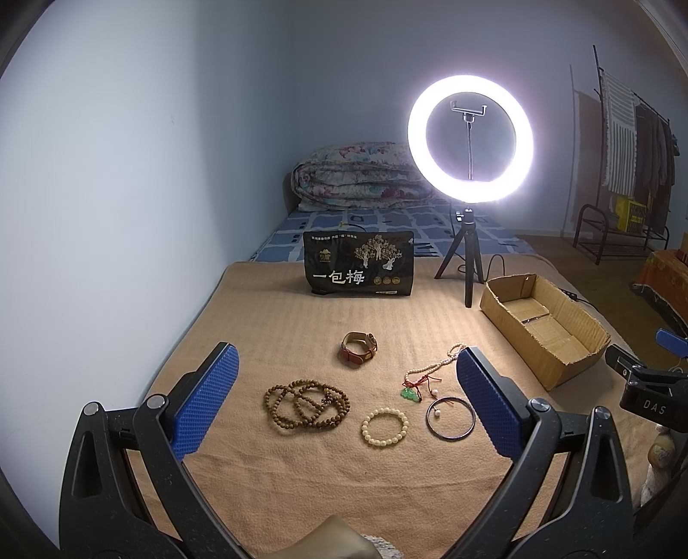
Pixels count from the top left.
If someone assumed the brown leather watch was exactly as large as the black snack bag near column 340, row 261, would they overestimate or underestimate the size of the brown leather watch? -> Overestimate.
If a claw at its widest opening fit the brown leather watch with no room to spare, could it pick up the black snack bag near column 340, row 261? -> No.
